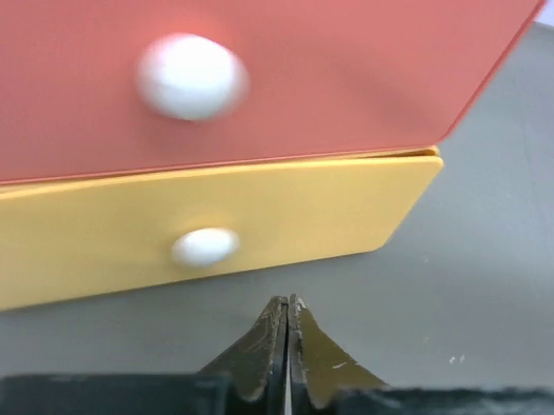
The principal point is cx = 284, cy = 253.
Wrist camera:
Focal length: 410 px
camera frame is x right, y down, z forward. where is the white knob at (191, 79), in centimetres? [-2.1, -4.0, 9.4]
